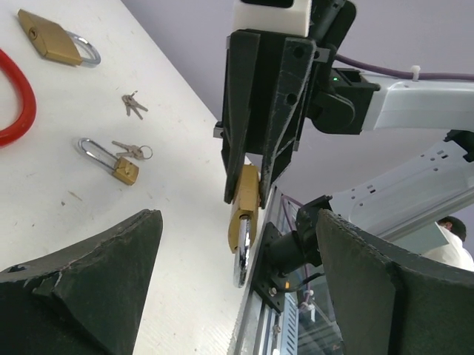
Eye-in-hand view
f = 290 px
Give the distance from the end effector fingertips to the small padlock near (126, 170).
23.4 cm.
